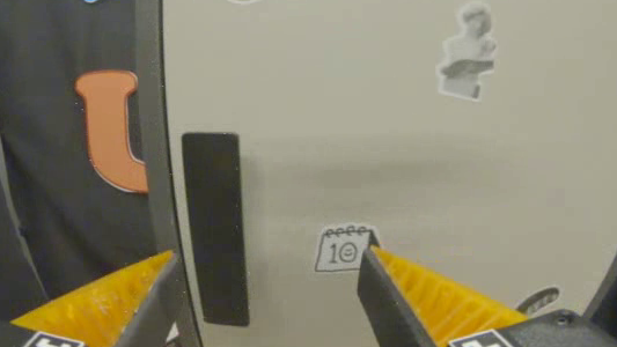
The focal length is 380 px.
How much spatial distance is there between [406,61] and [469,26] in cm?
4.8

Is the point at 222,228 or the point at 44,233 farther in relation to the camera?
the point at 44,233

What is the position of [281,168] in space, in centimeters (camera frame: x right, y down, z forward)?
(-1.6, -0.3, 22.8)

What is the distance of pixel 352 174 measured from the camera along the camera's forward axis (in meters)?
0.228

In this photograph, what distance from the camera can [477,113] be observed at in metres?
0.213

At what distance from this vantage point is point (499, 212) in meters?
0.235

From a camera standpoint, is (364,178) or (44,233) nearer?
(364,178)

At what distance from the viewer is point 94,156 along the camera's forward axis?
2.555ft

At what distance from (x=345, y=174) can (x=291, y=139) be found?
41 mm

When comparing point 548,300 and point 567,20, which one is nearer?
point 567,20

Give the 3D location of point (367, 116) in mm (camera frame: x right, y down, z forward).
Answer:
(35, -37, 216)

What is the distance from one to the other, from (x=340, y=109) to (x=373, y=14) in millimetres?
66

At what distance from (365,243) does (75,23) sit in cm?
85.8

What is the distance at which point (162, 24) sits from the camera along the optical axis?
202mm

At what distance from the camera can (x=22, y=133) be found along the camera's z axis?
732 mm

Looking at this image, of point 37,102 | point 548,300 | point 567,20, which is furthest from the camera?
point 37,102

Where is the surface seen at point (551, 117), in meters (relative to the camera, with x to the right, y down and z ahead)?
(0.162, -0.035, 0.211)

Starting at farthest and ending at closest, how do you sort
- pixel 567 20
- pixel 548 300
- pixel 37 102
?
pixel 37 102 → pixel 548 300 → pixel 567 20

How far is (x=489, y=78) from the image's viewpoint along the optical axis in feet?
0.673

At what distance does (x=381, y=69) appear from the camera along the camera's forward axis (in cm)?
20.6

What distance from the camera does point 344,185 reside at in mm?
231

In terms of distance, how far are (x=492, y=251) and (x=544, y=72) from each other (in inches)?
5.62

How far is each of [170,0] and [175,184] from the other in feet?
0.435
